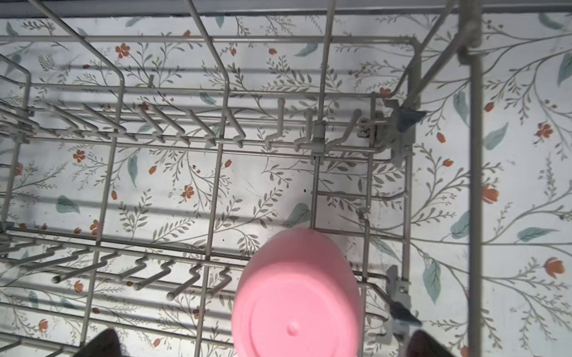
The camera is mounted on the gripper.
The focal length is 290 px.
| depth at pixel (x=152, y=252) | 0.288 m. |
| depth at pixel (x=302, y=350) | 0.131 m. |
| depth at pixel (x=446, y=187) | 0.283 m. |
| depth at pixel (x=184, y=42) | 0.326 m. |
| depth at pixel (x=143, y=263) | 0.287 m. |
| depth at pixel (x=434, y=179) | 0.285 m. |
